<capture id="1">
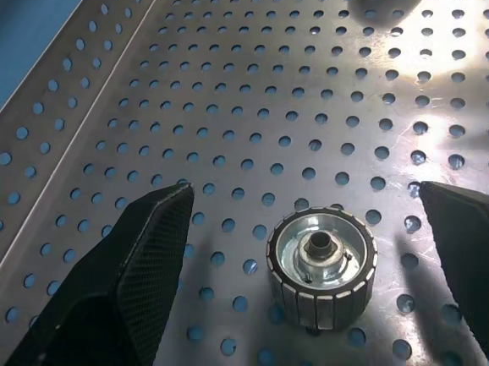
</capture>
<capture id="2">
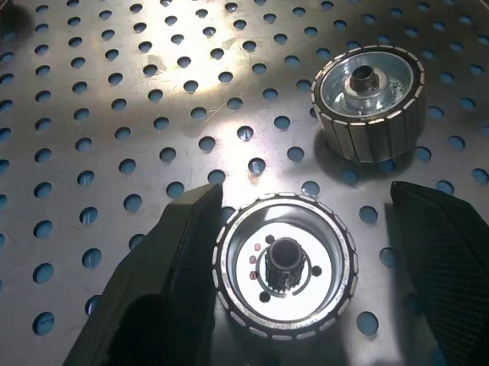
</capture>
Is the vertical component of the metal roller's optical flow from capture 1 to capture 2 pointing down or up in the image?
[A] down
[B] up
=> B
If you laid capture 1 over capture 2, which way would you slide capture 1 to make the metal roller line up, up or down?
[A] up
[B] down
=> A
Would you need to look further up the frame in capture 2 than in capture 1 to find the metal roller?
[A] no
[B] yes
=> B
